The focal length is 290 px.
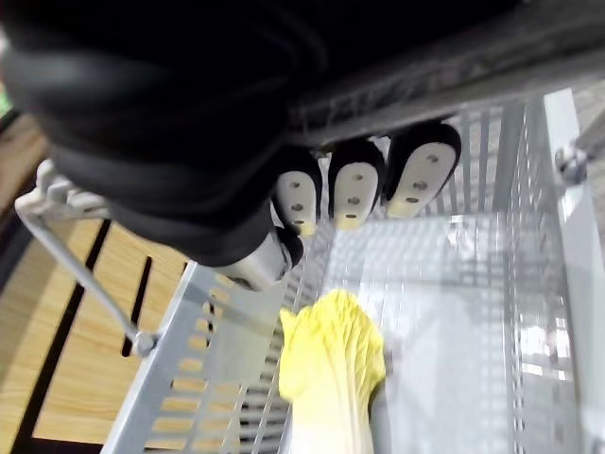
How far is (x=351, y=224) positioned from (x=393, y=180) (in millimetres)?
26

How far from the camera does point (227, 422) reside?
0.23 meters

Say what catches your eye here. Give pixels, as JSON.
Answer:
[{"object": "pale grey mesh basket", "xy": [180, 406]}]

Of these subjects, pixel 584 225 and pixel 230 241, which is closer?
pixel 230 241

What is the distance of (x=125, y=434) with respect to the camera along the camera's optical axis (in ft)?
0.56

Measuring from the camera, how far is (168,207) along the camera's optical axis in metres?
0.06

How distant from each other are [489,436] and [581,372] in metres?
0.19

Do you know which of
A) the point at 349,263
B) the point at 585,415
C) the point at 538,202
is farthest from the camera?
the point at 349,263

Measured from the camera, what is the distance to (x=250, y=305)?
0.855 ft

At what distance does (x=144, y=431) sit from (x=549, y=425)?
240 millimetres

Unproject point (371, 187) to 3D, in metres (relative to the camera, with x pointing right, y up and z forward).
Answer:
(0.024, 0.016, 0.090)

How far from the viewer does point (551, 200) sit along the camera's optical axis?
0.14m

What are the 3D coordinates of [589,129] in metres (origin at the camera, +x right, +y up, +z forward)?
(0.125, 0.046, 0.117)

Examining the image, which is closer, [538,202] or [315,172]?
[315,172]

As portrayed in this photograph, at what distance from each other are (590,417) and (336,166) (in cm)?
12.6

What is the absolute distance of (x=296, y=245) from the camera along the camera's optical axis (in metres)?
0.12

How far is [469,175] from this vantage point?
0.917 ft

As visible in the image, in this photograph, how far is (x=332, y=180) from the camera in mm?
90
